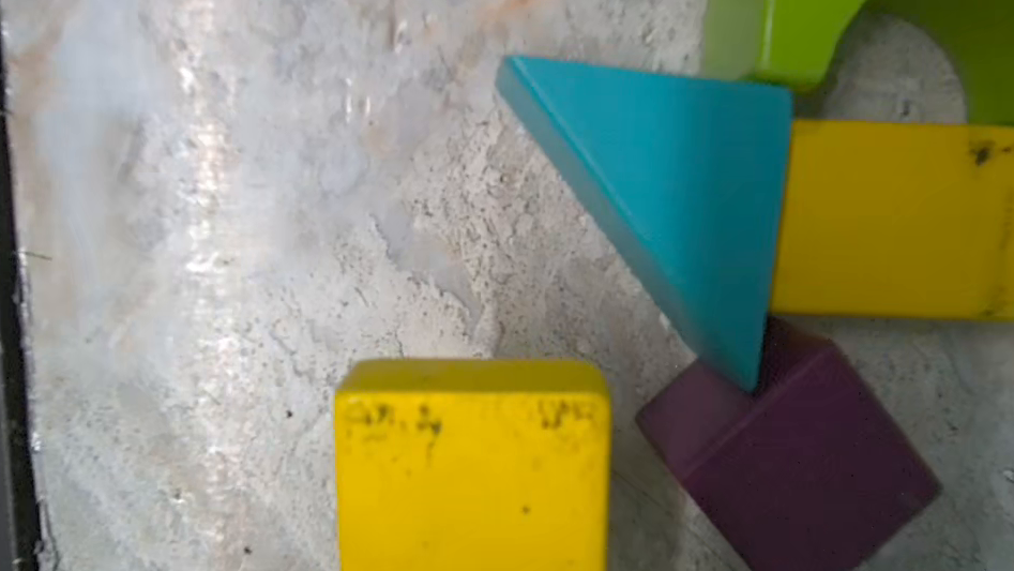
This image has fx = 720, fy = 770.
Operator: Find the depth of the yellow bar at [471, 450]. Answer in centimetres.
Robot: The distance from the camera to the yellow bar at [471, 450] is 8.1 centimetres.
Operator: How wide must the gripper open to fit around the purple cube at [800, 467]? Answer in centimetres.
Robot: Edge to edge, the purple cube at [800, 467] spans 3.0 centimetres.
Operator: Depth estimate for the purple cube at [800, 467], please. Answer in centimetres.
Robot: In camera coordinates, the purple cube at [800, 467] has a depth of 11.0 centimetres.
